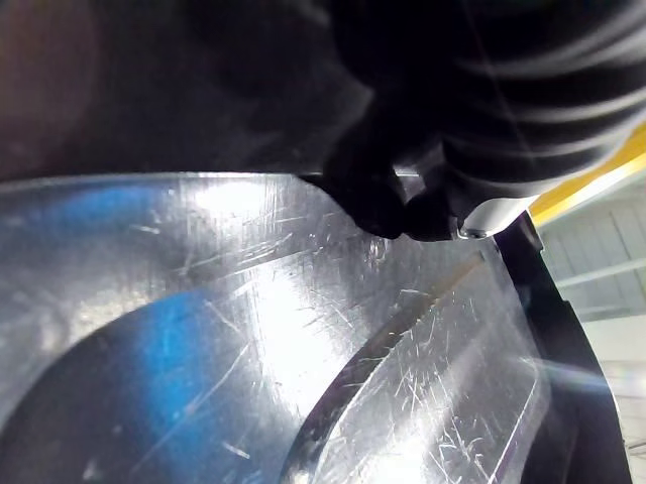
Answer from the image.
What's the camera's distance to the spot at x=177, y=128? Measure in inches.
That's 3.2 in.
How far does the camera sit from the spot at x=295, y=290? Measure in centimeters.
The depth is 8.4 cm.
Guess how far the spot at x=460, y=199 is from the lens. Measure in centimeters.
Depth: 9.0 cm.
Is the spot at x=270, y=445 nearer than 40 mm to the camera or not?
No.
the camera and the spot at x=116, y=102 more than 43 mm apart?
Yes.
